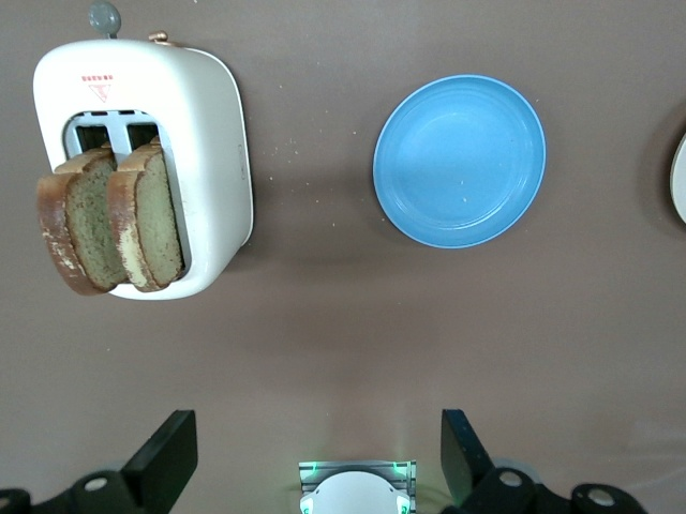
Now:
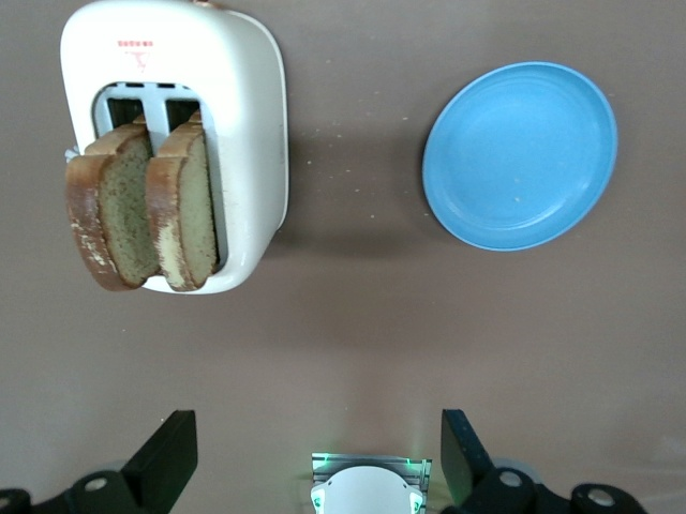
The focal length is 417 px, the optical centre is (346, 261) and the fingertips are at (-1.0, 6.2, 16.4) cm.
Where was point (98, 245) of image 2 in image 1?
[67, 251]
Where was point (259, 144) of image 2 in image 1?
[216, 160]
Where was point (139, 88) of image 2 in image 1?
[104, 116]
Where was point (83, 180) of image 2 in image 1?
[51, 194]
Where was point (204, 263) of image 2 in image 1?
[167, 266]
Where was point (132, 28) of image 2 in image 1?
[94, 65]
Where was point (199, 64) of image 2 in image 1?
[155, 93]
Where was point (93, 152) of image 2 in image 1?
[62, 171]
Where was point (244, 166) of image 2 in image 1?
[201, 179]
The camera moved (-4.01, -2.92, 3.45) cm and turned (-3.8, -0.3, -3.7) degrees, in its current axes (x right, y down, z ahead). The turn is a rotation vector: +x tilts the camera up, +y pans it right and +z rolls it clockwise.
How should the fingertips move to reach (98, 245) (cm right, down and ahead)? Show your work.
Match in image 1: (67, 251)
Lens distortion: small
Corrected for the turn = (67, 251) rotated by (3.8, 0.3, 3.7) degrees = (71, 205)
Disparity in y = 205 - 245 = -40 px
Pixels from centre = 205 - 261 = -56 px
Depth = (focal length * move down - pixels from centre * move ahead) / disparity = (417 * (-2.92) - (-56) * 3.45) / (-40) = (-1217.64 - (-193.2)) / (-40) = -1024.44 / (-40) = 25.6 cm
Right of the camera: about -15.5 cm
Down from the camera: about -1.0 cm
Offset = (right, down, depth) - fingertips = (-15.5, -1.0, 25.6) - (-1.0, 6.2, 16.4) = (-14.5, -7.2, 9.2) cm
Between the fingers? no
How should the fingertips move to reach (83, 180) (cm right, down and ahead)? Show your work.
Match in image 1: (51, 194)
Lens distortion: small
Corrected for the turn = (51, 194) rotated by (3.8, 0.3, 3.7) degrees = (56, 146)
Disparity in y = 146 - 180 = -34 px
Pixels from centre = 146 - 261 = -115 px
Depth = (focal length * move down - pixels from centre * move ahead) / disparity = (417 * (-2.92) - (-115) * 3.45) / (-34) = (-1217.64 - (-396.75)) / (-34) = -820.89 / (-34) = 24.1 cm
Right of the camera: about -15.4 cm
Down from the camera: about -4.8 cm
Offset = (right, down, depth) - fingertips = (-15.4, -4.8, 24.1) - (-1.0, 6.2, 16.4) = (-14.4, -11.0, 7.7) cm
Between the fingers? no
